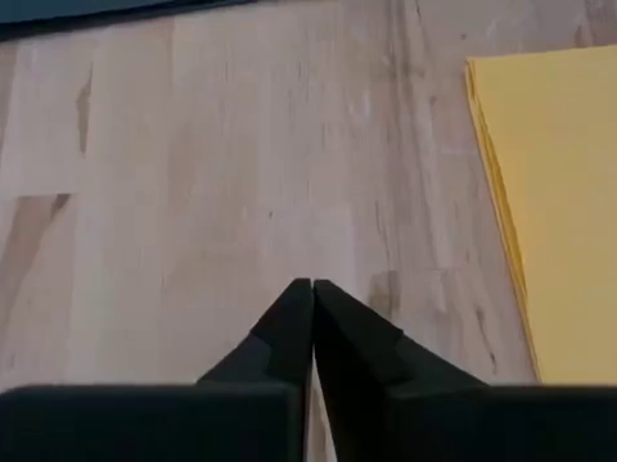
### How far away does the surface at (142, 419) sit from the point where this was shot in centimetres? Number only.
3

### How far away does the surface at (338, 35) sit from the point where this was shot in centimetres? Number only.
22

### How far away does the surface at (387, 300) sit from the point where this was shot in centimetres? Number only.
19

